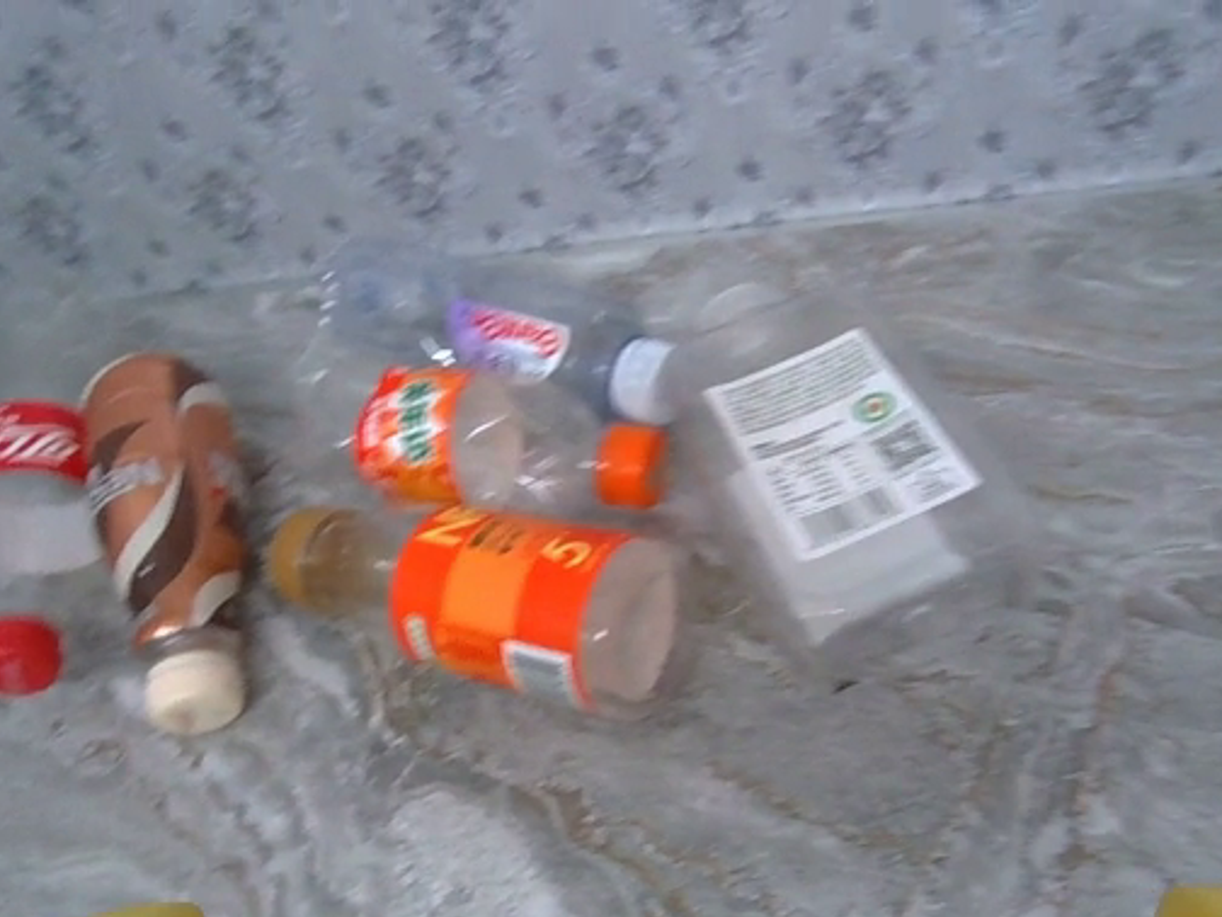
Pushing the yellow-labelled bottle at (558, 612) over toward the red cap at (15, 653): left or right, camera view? Left.
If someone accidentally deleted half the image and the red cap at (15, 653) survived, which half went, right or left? Right.
